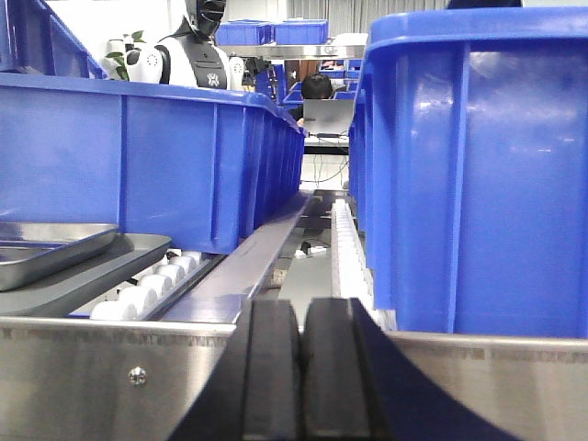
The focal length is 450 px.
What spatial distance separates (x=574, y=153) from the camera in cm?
21.7

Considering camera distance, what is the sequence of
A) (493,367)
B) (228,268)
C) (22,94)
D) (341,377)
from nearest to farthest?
(341,377) < (493,367) < (228,268) < (22,94)

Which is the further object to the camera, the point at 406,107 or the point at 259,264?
the point at 259,264

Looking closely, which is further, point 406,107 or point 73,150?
point 73,150

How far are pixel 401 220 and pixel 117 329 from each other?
0.494ft

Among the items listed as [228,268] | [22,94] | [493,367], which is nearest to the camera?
[493,367]

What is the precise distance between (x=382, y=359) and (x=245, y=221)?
1.423 ft

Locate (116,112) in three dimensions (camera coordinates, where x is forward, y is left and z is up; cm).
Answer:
(47.0, 18.4, 9.7)

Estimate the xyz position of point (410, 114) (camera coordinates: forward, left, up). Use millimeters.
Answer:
(225, -57, 45)

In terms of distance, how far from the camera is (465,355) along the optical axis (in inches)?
7.96

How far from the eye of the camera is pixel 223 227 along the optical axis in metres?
0.487

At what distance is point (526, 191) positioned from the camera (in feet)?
0.728

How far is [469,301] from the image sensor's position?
233mm

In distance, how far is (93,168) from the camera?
0.483m

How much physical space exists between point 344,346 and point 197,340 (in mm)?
139

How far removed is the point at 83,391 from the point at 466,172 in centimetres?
21.5

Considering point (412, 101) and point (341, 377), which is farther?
point (412, 101)

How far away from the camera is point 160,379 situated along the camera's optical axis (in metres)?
0.216

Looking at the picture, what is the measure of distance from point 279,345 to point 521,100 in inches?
7.19

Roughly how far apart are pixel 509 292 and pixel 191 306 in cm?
17.8

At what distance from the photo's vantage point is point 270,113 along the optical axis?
0.541 meters

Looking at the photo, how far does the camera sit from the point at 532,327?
23.2 cm

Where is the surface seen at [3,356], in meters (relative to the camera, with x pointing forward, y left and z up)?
(0.223, 0.143, -0.074)
